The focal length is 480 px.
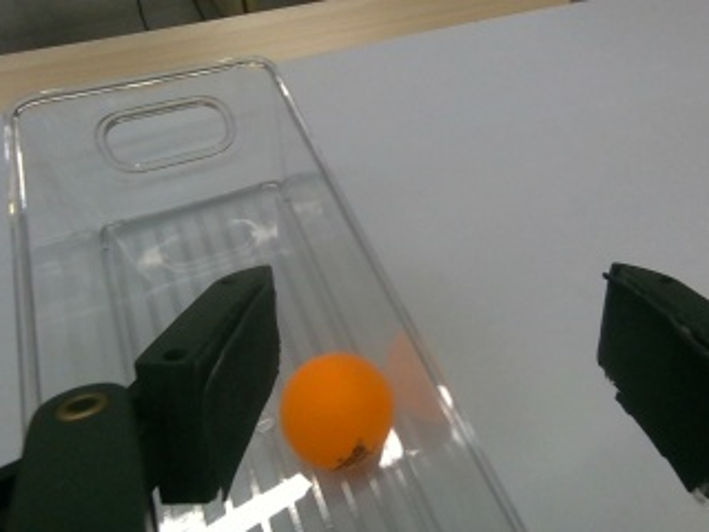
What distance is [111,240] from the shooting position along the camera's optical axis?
24.0 cm

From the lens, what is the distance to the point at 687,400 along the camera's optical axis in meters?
0.07

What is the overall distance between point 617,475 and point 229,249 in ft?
0.65

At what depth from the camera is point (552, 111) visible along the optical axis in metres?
0.31

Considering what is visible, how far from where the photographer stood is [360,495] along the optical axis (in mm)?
180

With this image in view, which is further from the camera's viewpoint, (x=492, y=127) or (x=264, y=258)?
(x=492, y=127)

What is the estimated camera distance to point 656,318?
0.08 metres

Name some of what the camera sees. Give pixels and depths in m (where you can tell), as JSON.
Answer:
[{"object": "clear bin", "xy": [67, 267]}, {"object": "orange ball", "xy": [337, 411], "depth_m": 0.162}]

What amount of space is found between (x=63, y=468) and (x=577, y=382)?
20.0 cm

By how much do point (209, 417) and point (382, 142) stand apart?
0.24 meters

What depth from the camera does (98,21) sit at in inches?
53.75

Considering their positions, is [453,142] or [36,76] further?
[36,76]

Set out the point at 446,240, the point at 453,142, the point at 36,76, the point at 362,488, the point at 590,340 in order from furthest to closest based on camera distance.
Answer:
1. the point at 36,76
2. the point at 453,142
3. the point at 446,240
4. the point at 590,340
5. the point at 362,488

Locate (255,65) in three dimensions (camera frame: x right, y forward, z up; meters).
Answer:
(-0.041, 0.207, 0.085)

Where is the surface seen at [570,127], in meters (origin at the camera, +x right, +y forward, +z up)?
(0.139, 0.298, 0.089)

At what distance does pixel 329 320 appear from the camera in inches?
8.68

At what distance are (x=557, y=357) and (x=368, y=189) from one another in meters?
0.13

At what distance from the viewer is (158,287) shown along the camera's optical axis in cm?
22.8
